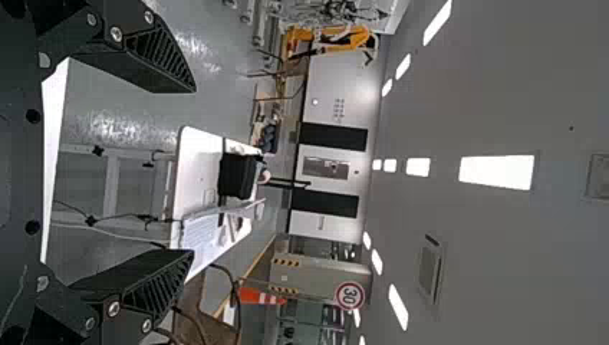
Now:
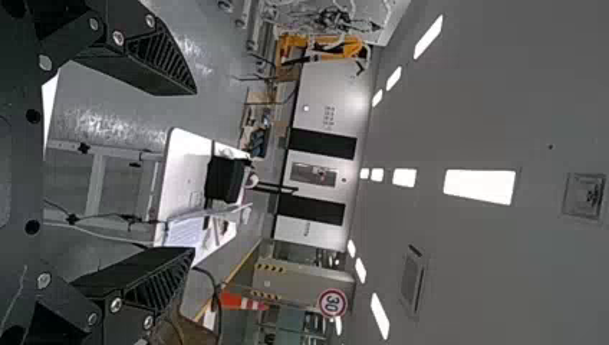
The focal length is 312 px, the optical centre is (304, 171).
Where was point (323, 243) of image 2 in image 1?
[338, 236]
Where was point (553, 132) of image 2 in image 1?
[574, 113]
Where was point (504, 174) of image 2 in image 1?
[522, 159]
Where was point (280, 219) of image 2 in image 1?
[294, 213]
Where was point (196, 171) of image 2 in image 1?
[208, 169]
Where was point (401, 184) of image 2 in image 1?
[415, 174]
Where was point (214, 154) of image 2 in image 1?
[226, 151]
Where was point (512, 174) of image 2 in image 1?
[530, 159]
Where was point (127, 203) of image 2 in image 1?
[143, 203]
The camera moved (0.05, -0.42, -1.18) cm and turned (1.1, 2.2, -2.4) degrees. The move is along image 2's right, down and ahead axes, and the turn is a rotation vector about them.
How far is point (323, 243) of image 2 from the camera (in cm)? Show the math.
In image 1: (338, 236)
Lens distortion: small
With the camera's turn undone = (338, 236) rotated by (-1.1, -2.2, 2.4) degrees = (323, 243)
Shift in x = 323 - 323 = 0 px, too small to triangulate
Depth: about 1050.5 cm
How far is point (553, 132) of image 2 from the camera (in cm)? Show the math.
In image 1: (574, 113)
Lens distortion: small
With the camera's turn undone = (574, 113) rotated by (-1.1, -2.2, 2.4) degrees = (555, 132)
Shift in x = 555 - 553 = 2 px, too small to triangulate
Depth: about 203.5 cm
